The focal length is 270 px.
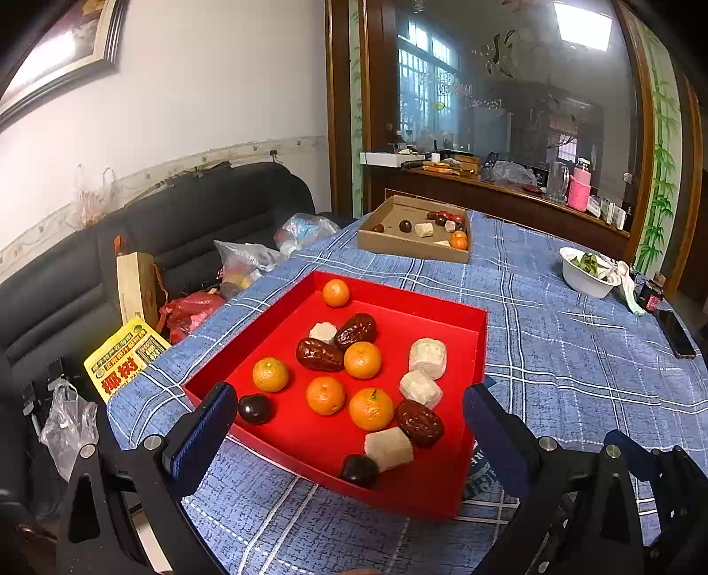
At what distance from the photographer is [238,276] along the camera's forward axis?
86.9cm

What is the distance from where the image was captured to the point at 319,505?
149mm

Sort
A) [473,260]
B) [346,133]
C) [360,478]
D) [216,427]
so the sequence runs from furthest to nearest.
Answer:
[346,133] → [473,260] → [360,478] → [216,427]

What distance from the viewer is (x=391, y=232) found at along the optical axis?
21.60 inches

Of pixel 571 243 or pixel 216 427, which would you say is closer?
pixel 216 427

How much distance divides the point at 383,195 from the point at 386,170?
129 millimetres

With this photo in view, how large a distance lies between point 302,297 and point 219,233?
33.46 inches

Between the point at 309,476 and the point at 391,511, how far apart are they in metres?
0.062

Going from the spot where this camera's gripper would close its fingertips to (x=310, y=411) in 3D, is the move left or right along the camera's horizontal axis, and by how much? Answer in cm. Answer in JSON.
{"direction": "left", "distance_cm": 3.3}

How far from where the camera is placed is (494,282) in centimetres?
39.2

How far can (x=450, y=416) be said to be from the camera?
21.0 cm

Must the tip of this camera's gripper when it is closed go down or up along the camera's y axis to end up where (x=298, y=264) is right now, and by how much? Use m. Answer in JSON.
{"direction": "up", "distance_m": 0.099}

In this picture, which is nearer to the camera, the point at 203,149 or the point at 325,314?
the point at 325,314

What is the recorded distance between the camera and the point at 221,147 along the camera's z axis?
1.062m

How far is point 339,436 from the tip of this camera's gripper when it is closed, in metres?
0.097

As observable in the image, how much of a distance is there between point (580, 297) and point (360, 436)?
17.38 inches

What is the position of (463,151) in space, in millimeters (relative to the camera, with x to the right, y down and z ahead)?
(505, -687, 997)

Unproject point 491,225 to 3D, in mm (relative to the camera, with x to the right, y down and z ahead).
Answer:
(370, -208, 622)

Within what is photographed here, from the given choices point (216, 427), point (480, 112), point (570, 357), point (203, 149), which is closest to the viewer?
point (216, 427)

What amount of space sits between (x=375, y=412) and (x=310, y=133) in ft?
5.492

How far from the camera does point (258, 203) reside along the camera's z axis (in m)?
1.112

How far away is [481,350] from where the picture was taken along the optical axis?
24.8cm

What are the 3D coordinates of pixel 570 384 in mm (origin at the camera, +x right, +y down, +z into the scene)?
(245, 89, 218)

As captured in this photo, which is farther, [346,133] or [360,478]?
[346,133]

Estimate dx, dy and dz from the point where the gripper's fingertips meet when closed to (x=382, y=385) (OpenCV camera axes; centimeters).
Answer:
(3.0, 3.9, 11.2)

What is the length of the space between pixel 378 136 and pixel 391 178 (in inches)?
10.01

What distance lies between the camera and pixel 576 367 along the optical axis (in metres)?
0.238
